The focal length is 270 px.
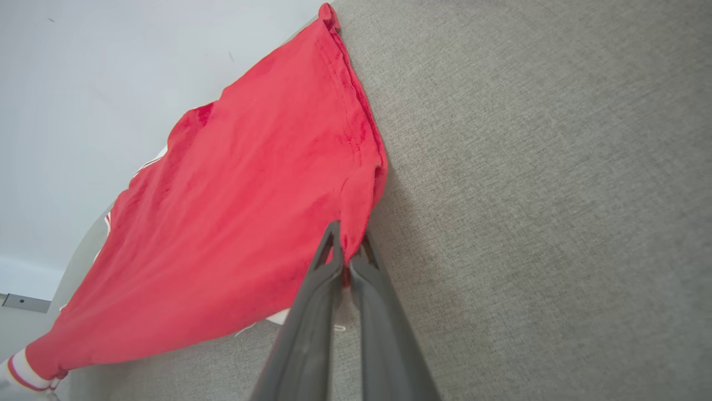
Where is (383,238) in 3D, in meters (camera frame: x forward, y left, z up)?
(0.146, -0.014, -0.009)

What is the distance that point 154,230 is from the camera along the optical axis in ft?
0.93

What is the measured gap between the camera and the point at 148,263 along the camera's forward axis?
255mm

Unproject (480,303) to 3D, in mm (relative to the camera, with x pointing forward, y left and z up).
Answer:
(115, -52, -34)

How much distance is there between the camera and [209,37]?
510 mm

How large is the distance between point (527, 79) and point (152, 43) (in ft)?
2.14

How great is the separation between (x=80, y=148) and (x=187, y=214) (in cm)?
64.4

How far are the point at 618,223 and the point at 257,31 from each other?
0.62 m

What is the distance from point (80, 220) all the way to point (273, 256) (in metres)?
1.00

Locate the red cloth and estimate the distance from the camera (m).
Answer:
(234, 211), 0.216 m

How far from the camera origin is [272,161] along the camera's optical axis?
21.7 centimetres

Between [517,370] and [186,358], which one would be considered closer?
[517,370]

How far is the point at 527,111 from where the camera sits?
133 millimetres

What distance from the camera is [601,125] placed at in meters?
0.11

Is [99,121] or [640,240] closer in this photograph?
[640,240]

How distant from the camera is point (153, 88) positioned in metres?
0.56

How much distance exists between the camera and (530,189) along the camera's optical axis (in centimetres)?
11.9

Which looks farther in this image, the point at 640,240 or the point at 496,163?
the point at 496,163
